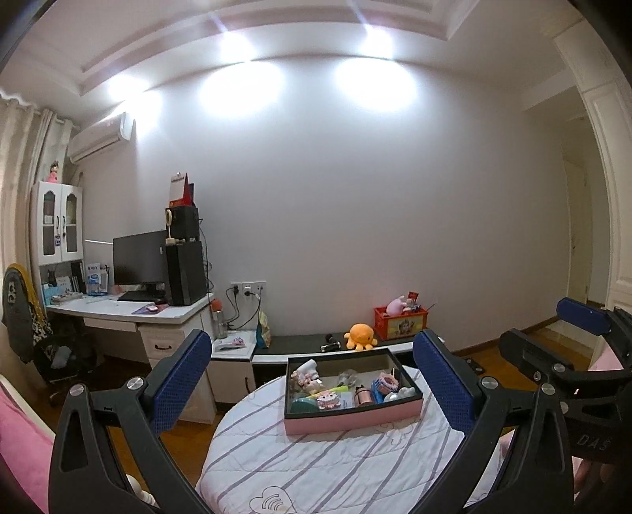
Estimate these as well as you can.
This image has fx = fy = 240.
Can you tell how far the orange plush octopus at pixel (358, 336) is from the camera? 4.4 ft
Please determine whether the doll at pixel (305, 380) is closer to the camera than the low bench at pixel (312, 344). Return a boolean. True
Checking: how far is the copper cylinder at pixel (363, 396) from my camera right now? 1.5 ft
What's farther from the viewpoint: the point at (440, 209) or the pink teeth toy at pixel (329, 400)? The point at (440, 209)
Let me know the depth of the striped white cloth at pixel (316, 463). 1.0 ft
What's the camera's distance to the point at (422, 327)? 4.7 ft
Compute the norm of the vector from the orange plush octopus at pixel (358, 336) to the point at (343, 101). 5.3 ft
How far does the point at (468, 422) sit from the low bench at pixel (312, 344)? 4.8 ft
